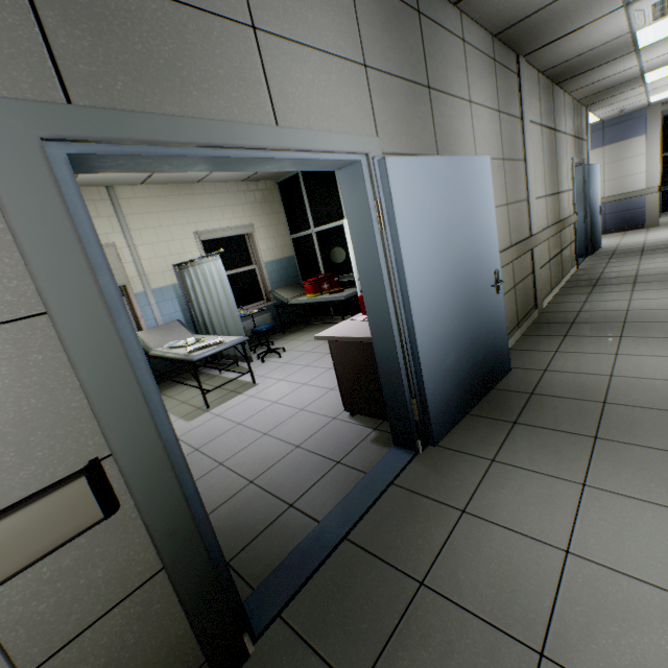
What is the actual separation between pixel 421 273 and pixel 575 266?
21.6 ft

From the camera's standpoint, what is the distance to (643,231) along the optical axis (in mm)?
9695

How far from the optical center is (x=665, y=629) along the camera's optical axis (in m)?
1.24

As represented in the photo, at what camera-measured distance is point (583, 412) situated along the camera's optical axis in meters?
2.54

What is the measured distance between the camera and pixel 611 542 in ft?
5.21

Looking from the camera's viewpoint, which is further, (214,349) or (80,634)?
(214,349)

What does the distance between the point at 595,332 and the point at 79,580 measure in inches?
189

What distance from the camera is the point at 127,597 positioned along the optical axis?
115 cm

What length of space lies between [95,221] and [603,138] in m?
13.4

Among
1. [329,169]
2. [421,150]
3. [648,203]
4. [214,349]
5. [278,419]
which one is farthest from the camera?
[648,203]

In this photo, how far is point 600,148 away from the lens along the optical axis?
1016cm

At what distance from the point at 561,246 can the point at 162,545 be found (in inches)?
282

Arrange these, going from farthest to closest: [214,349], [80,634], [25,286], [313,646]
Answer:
[214,349], [313,646], [80,634], [25,286]

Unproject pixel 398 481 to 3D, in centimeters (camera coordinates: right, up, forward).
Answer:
(44, -101, 229)

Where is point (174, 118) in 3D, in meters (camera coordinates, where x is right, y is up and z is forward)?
(-0.58, 0.78, 1.21)

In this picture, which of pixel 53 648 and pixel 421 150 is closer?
pixel 53 648

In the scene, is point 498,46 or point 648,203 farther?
point 648,203

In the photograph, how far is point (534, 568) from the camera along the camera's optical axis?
1.55 m

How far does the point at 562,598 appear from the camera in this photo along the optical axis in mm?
1412

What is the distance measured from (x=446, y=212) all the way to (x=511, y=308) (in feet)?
7.16

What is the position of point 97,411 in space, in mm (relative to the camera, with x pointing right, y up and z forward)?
(-747, -246, 1055)

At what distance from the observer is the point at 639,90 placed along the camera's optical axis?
716cm

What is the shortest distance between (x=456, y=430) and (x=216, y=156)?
8.13 feet
